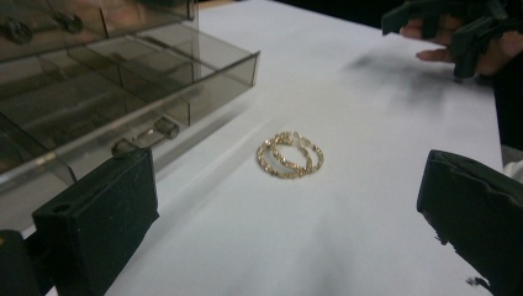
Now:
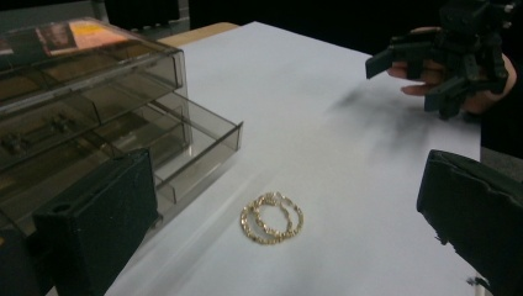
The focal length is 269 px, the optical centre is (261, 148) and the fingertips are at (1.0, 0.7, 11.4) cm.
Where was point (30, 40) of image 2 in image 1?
out of view
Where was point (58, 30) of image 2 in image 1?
out of view
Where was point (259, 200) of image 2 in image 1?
[276, 138]
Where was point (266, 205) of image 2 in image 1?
[283, 144]
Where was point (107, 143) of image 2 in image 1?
[114, 64]
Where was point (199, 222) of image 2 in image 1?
[211, 158]
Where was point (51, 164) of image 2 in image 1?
[52, 71]
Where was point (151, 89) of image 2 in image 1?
[160, 15]
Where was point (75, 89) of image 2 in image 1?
out of view
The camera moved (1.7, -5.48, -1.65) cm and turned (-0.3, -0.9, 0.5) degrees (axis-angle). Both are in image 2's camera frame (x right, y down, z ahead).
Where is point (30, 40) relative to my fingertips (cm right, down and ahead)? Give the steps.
Match in image 1: out of view, so can't triangulate
Depth by eye ~ 23.2 cm
Right of the camera ~ -20.2 cm
Down from the camera ~ -9.4 cm
From the fingertips = (right, down, depth) - fingertips = (-20.2, -9.4, 23.2) - (1.0, 0.7, 11.4) = (-21.2, -10.1, 11.8) cm
Would closing now pinch that exact spot? no
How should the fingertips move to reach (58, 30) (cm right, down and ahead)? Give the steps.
Match in image 1: out of view, so can't triangulate
Depth by eye ~ 24.7 cm
Right of the camera ~ -18.9 cm
Down from the camera ~ -11.0 cm
From the fingertips = (right, down, depth) - fingertips = (-18.9, -11.0, 24.7) - (1.0, 0.7, 11.4) = (-19.9, -11.7, 13.3) cm
Would closing now pinch that exact spot? no
